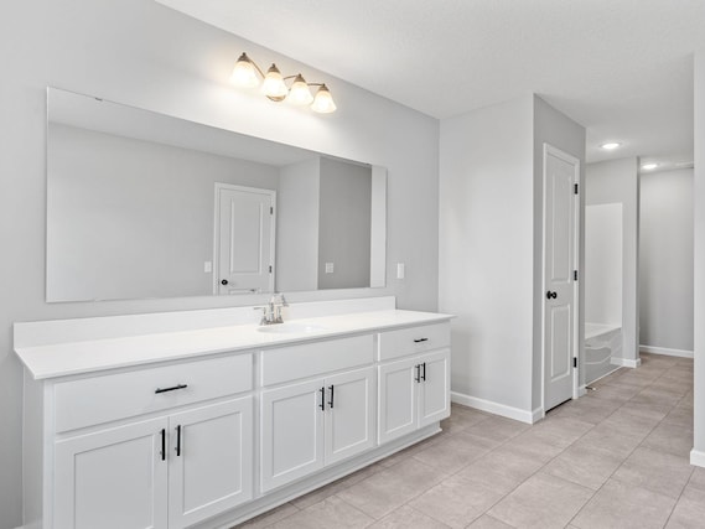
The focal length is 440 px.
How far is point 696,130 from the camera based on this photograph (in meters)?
2.58

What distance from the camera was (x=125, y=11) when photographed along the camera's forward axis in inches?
80.5

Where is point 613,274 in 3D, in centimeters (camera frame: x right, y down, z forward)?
(313, 12, 522)

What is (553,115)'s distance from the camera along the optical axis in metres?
3.56

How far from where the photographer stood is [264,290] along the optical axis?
259 centimetres

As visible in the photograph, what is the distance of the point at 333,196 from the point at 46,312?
5.85 feet

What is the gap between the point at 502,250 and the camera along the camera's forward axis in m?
3.46

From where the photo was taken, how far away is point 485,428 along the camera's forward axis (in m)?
3.17

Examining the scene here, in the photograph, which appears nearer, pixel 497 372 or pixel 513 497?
pixel 513 497

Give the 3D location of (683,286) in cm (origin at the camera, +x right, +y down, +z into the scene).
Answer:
(416, 28, 547)

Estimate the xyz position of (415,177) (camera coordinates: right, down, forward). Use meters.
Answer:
(0.53, -0.73, 3.65)

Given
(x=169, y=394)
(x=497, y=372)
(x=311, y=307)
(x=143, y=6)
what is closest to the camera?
(x=169, y=394)

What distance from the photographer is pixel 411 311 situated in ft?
10.8

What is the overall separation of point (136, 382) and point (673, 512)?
249cm

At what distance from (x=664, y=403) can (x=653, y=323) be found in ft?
8.03

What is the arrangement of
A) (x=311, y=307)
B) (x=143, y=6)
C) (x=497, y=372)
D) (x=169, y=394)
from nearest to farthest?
1. (x=169, y=394)
2. (x=143, y=6)
3. (x=311, y=307)
4. (x=497, y=372)

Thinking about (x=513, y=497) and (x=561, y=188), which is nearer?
(x=513, y=497)

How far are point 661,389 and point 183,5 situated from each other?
192 inches

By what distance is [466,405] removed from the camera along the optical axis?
3678 millimetres

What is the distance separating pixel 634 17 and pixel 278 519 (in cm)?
305

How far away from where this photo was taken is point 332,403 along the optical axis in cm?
225

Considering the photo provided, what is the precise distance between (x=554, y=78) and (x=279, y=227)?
214 cm

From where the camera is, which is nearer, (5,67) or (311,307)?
(5,67)
